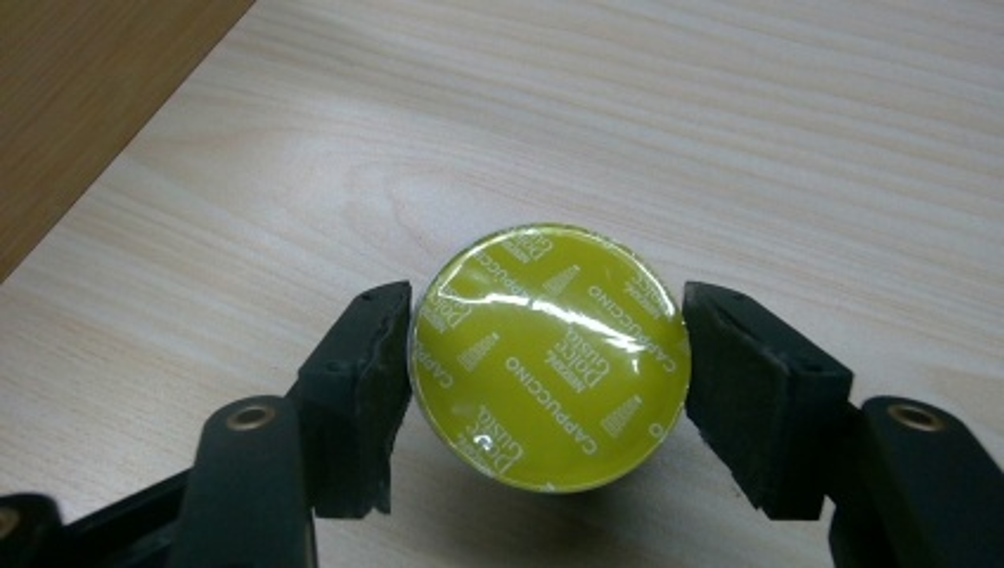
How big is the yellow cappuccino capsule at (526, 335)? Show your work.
Real span ≈ 4.4 cm
Edges: (451, 260), (647, 456)
Apparent span = √((647 - 451)² + (456 - 260)²) = 277 px
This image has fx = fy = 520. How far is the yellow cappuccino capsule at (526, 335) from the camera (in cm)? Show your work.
Depth = focal length × real span / apparent span = 520 × 4.4 / 277 = 8.3 cm
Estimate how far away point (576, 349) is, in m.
0.080
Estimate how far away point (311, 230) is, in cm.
14.9
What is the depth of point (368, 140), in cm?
16.3
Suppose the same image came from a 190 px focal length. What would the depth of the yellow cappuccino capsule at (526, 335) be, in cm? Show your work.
Depth = focal length × real span / apparent span = 190 × 4.4 / 277 = 3.0 cm
